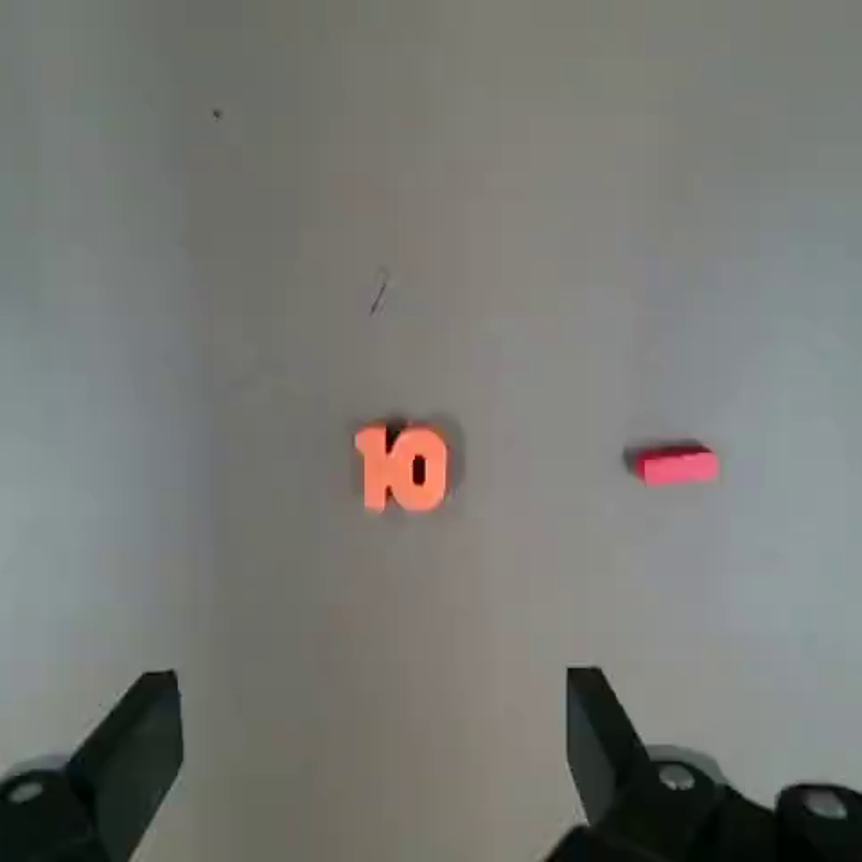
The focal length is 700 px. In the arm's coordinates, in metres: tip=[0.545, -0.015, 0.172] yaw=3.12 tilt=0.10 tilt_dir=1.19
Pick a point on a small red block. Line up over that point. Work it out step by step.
Small red block: at (676, 466)
Spot straight below the gripper: (410, 485)
Gap right in the image ~ 0.116 m
Gap up in the image ~ 0.009 m
Image right, in the arm's axes = (cos(yaw), sin(yaw)) = (cos(3.12), sin(3.12)) = (-1.000, 0.022)
Image up, in the arm's axes = (-sin(yaw), cos(yaw)) = (-0.022, -1.000)
Move = gap right * image right + gap up * image up = 0.116 * (-1.000, 0.022) + 0.009 * (-0.022, -1.000) = (-0.116, -0.006) m
Target = tip + move = (0.545, -0.015) + (-0.116, -0.006) = (0.429, -0.021) m
Distance to move = sqrt((-0.116)**2 + (-0.006)**2) = 0.116 m
Lined up already (within 0.02 m)? 0.116 >= 0.02, so no
